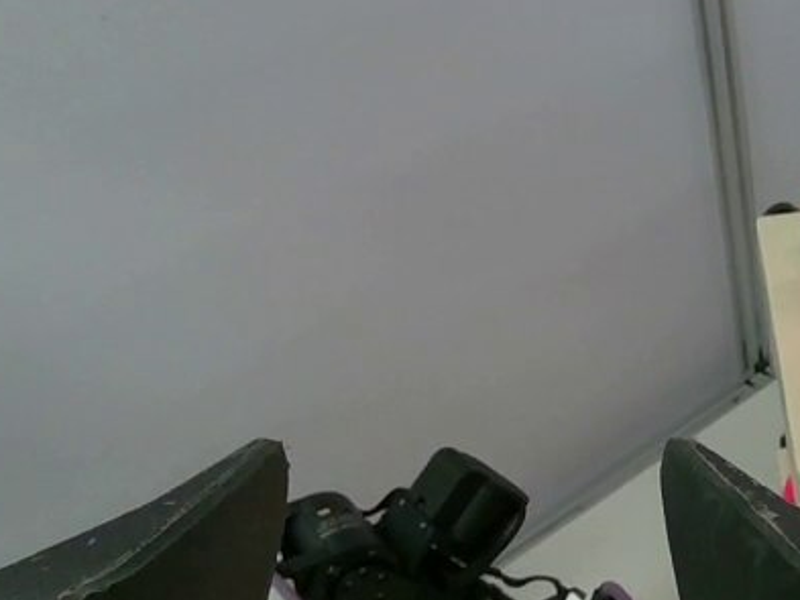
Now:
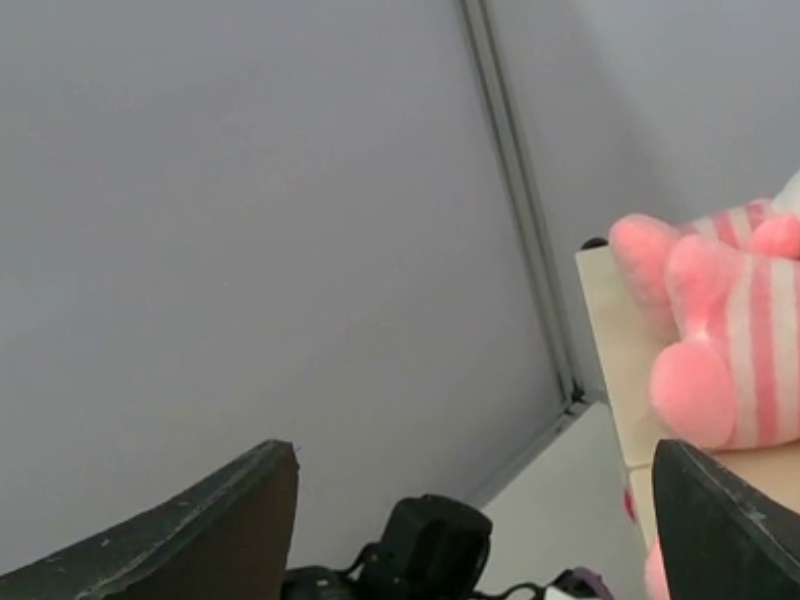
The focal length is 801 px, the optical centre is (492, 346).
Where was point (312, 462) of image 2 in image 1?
[453, 412]
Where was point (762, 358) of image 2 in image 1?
out of view
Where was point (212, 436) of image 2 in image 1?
[358, 375]
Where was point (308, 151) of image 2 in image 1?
[478, 91]
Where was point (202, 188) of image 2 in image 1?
[368, 123]
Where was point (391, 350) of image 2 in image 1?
[545, 306]
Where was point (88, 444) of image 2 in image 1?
[240, 371]
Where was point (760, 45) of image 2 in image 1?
out of view
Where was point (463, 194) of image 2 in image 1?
[637, 147]
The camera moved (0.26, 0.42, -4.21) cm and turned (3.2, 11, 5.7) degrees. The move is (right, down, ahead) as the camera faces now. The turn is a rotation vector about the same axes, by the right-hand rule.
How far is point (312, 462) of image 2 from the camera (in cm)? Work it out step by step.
Match in image 1: (453, 412)
Lens distortion: small
With the camera's turn undone = (453, 412) rotated by (-3.2, -11, -5.7) degrees = (304, 471)
Shift in y = 471 - 462 = 9 px, too small to triangulate
Depth: about 89.8 cm
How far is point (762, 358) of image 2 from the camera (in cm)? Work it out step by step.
Match in image 1: out of view, so can't triangulate
Depth: about 33.9 cm
